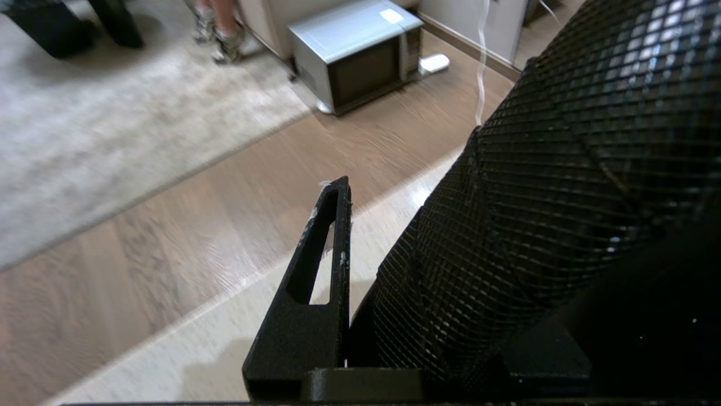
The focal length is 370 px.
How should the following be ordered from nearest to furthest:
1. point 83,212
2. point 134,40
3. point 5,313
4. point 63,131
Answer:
point 5,313 → point 83,212 → point 63,131 → point 134,40

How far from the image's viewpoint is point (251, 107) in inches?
69.75

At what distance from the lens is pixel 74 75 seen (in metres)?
2.106

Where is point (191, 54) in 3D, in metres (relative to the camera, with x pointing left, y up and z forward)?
(1.000, 0.902, 2.129)

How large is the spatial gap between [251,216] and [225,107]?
0.716 meters

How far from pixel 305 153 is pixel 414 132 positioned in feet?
1.557

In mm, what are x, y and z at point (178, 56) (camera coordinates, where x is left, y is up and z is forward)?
(1079, 891, 2126)

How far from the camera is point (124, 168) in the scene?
1.593 meters

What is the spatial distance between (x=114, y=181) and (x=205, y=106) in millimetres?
548

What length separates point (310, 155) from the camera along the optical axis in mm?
1534

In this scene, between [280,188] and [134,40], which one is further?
[134,40]

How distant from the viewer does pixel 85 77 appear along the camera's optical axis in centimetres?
207.9

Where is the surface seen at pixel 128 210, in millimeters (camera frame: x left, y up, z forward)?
(936, -11, 1448)

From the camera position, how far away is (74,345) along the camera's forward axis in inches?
44.62

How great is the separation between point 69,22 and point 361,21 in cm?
178.6

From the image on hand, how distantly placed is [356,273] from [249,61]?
2032mm

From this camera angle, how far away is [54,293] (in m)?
1.248

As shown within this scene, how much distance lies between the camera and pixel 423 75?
1736mm

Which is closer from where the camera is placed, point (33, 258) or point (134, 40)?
point (33, 258)

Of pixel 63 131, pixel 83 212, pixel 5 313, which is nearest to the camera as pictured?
pixel 5 313

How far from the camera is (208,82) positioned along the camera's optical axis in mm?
1938

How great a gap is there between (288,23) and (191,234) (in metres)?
0.998
